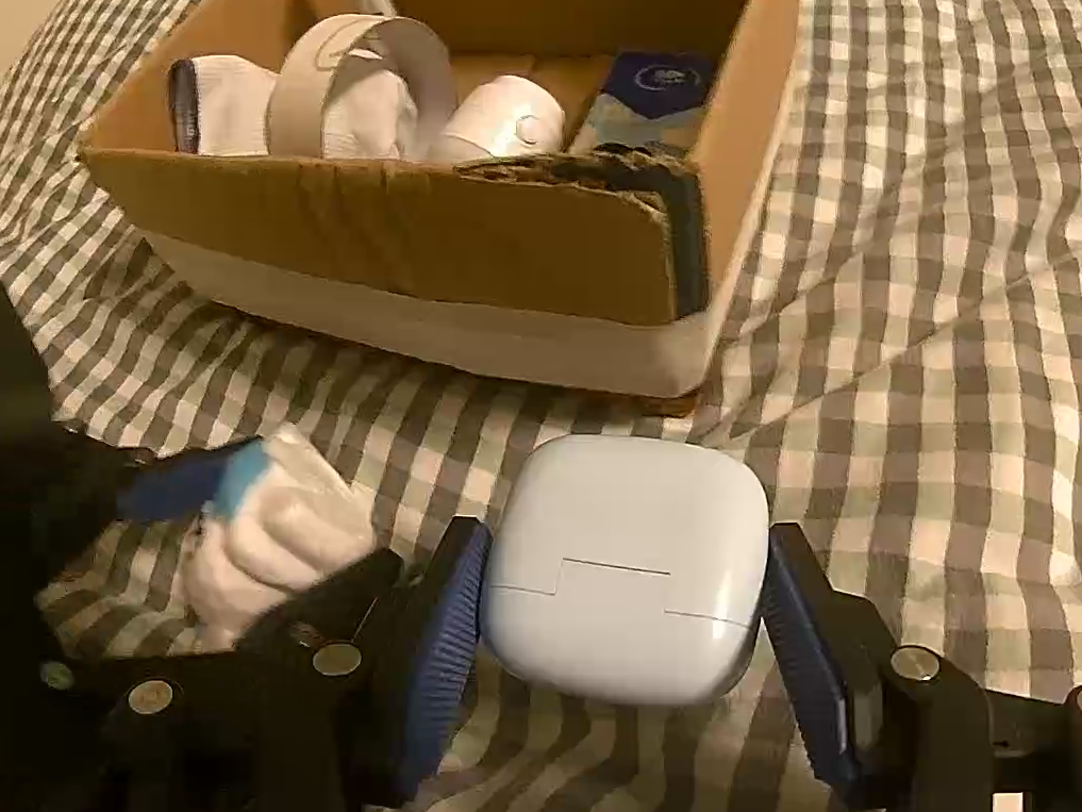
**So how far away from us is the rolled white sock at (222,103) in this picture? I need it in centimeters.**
Its depth is about 20.0 centimeters.

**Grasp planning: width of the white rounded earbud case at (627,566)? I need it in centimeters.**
Something like 4.5 centimeters.

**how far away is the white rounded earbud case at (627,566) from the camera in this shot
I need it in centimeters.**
Roughly 10.0 centimeters.

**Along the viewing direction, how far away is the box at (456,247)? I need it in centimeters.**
It's roughly 14.7 centimeters from the lens.

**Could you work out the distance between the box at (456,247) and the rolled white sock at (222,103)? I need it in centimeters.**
About 14.6 centimeters apart.

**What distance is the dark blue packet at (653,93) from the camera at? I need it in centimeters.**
I'd estimate 25.1 centimeters.

